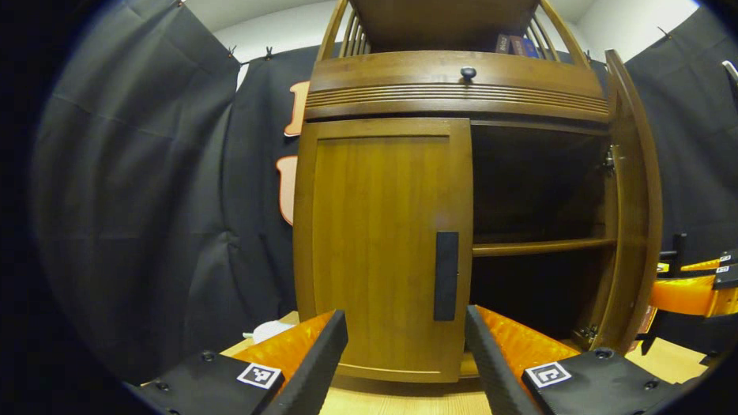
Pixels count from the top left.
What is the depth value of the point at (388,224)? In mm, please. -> Approximately 380 millimeters.
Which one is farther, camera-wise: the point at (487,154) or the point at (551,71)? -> The point at (487,154).
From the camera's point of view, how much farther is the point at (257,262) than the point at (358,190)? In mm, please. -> Approximately 669 millimeters.
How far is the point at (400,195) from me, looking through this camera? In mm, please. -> Approximately 376 millimeters.
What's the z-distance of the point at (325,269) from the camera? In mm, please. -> Approximately 402 millimeters.
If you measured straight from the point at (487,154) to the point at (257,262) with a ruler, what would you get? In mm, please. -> Approximately 1048 millimeters.
